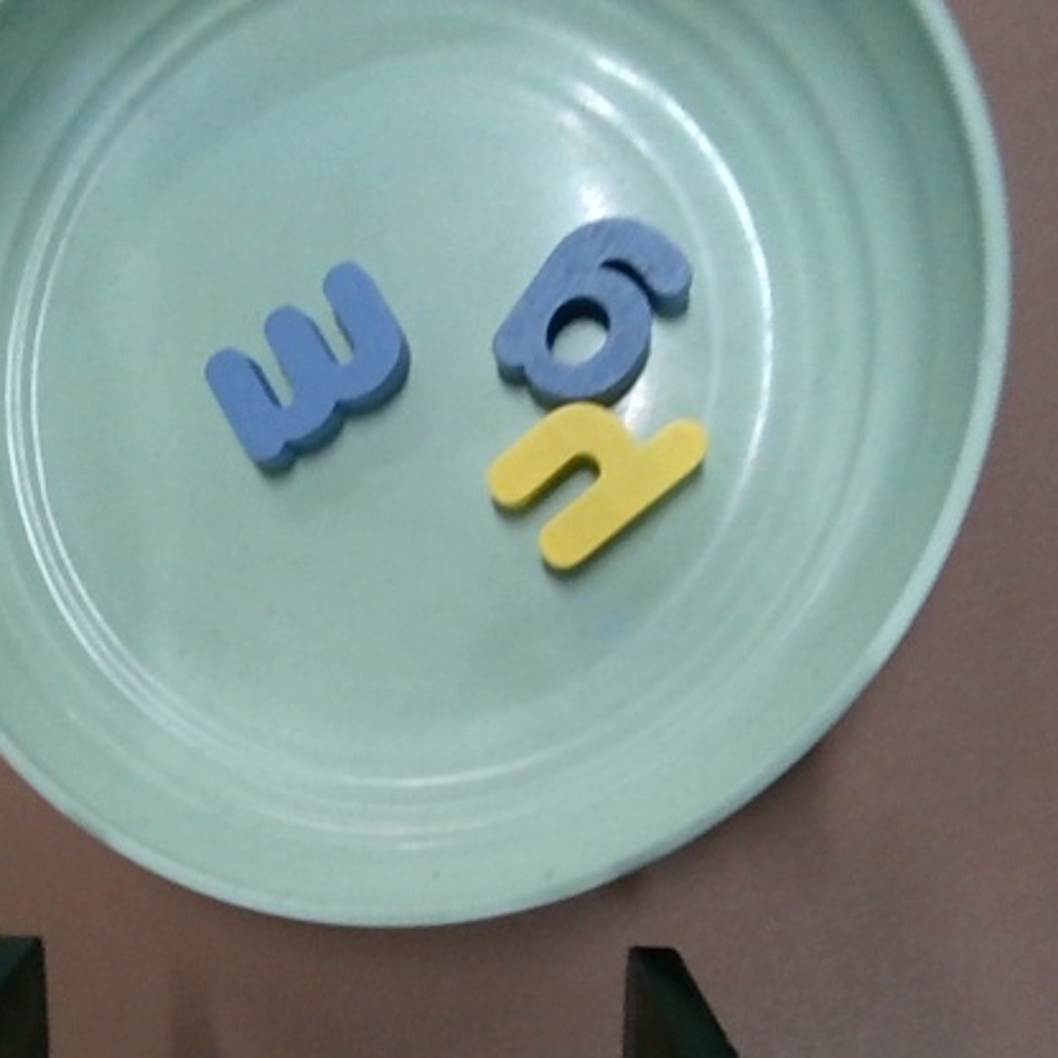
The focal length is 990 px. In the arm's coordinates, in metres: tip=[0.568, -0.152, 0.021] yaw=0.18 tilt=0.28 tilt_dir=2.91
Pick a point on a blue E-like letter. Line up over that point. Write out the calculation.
Blue E-like letter: at (309, 370)
Going straight down, the gripper lands at: (383, 944)
Offset right in the image ~ -0.009 m
Offset up in the image ~ 0.109 m
Image right, in the arm's axes = (cos(yaw), sin(yaw)) = (cos(0.18), sin(0.18)) = (0.984, 0.179)
Image up, in the arm's axes = (-sin(yaw), cos(yaw)) = (-0.179, 0.984)
Move = offset right * image right + offset up * image up = -0.009 * (0.984, 0.179) + 0.109 * (-0.179, 0.984) = (-0.028, 0.106) m
New position = tip + move = (0.568, -0.152) + (-0.028, 0.106) = (0.540, -0.046) m
Length of the move = sqrt((-0.028)**2 + 0.106**2) = 0.110 m
Lined up already (within 0.02 m)? 0.110 >= 0.02, so no
